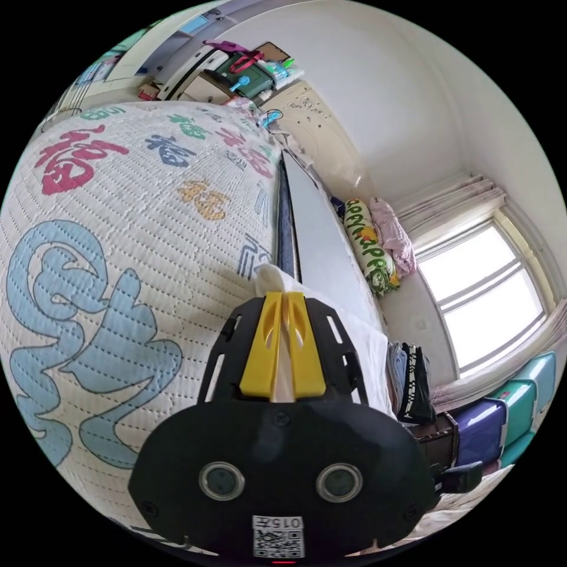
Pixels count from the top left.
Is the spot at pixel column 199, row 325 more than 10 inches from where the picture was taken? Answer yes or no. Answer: No.
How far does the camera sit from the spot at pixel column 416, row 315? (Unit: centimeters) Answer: 189.7 centimeters.
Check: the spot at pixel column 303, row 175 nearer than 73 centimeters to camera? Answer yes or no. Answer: No.
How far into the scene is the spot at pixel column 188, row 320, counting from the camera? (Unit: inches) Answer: 6.7 inches.
